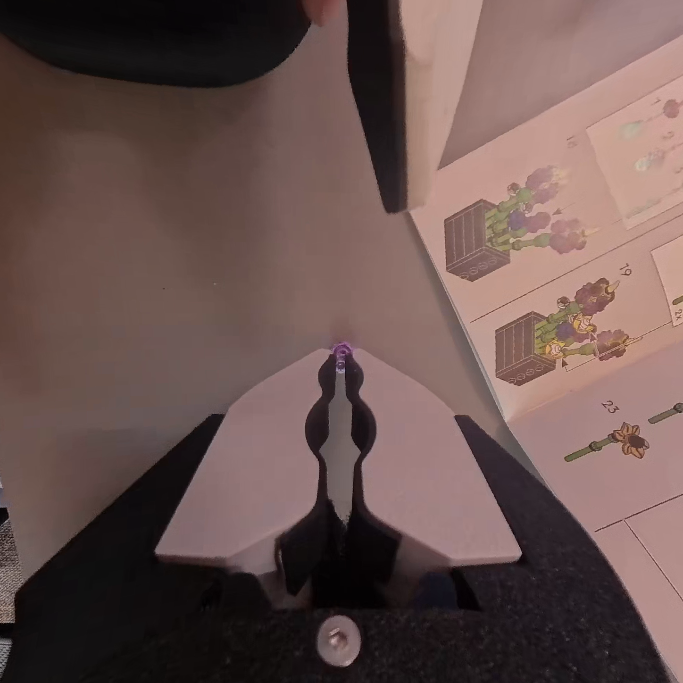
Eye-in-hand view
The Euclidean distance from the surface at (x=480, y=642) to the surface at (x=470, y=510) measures 0.025 metres.
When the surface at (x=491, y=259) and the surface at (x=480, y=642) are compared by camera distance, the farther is the surface at (x=491, y=259).
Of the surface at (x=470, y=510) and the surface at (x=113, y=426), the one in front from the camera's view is the surface at (x=470, y=510).
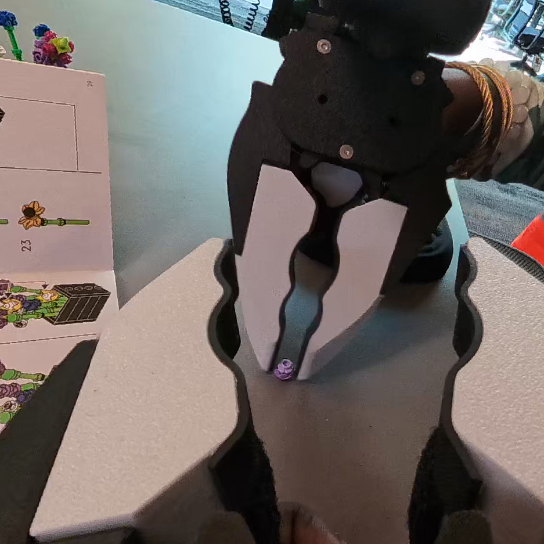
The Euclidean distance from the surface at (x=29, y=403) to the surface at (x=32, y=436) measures 0.008 metres.
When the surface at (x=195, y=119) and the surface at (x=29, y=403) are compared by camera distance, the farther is the surface at (x=195, y=119).
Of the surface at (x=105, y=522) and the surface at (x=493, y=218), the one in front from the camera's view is the surface at (x=105, y=522).
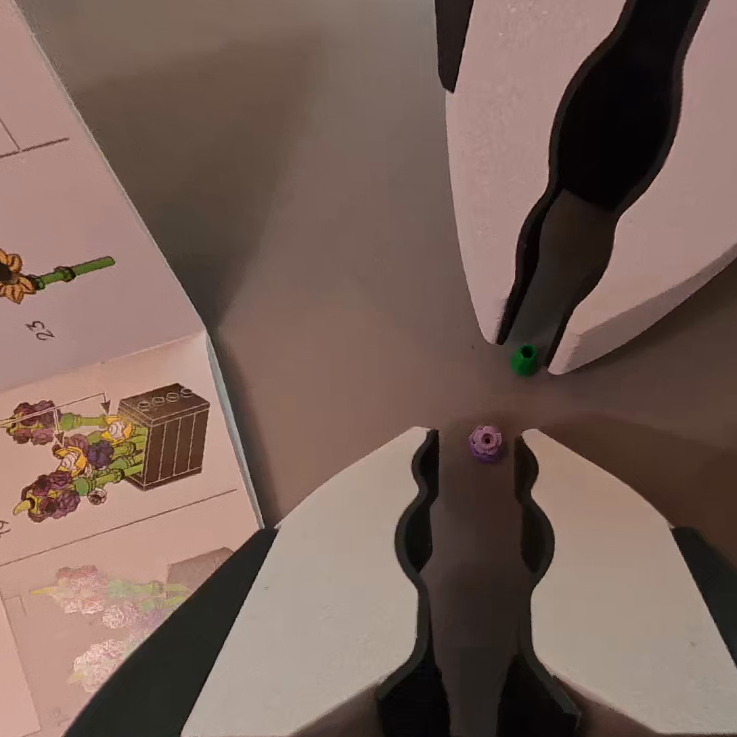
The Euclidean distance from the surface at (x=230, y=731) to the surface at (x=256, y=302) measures 0.127 metres.
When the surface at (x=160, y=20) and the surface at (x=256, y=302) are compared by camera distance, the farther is the surface at (x=160, y=20).
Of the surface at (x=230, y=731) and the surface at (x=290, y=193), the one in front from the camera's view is the surface at (x=230, y=731).
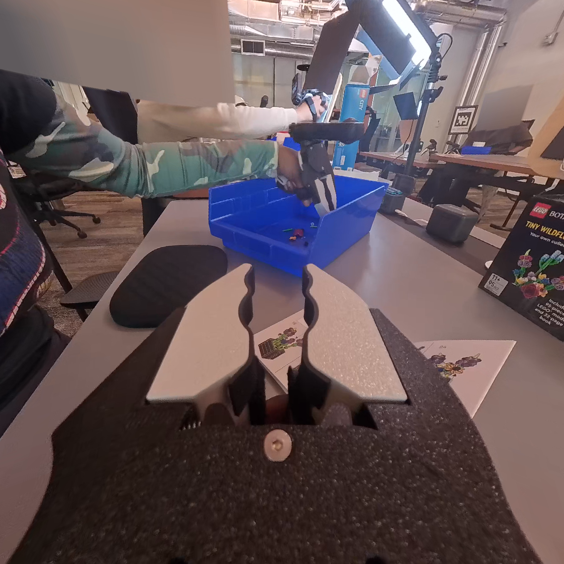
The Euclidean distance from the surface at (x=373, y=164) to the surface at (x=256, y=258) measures 3.299 metres.
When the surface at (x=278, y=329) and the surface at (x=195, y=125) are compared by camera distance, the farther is the surface at (x=195, y=125).
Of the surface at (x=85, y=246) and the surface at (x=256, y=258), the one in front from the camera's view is the surface at (x=256, y=258).
